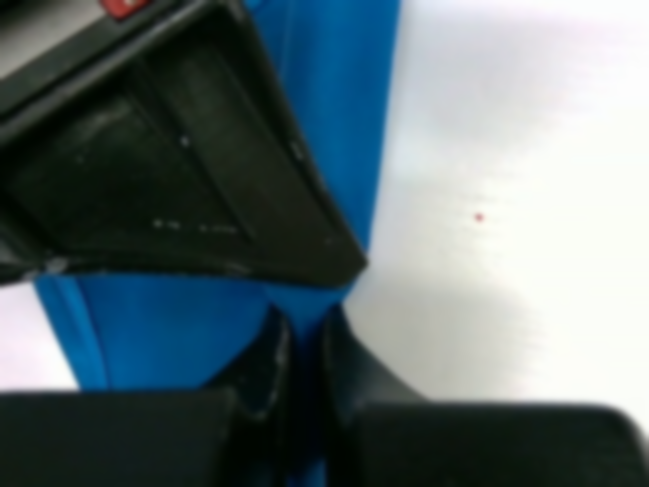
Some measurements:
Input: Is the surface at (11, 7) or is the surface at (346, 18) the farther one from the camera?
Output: Looks like the surface at (346, 18).
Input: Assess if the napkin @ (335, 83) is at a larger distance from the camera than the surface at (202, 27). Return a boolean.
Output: true
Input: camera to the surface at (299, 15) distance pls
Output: About 6.2 inches.
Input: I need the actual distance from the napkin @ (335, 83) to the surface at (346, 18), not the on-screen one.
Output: Straight line: 0.9 inches.
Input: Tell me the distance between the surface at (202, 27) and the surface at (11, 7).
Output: Looks like 1.3 inches.
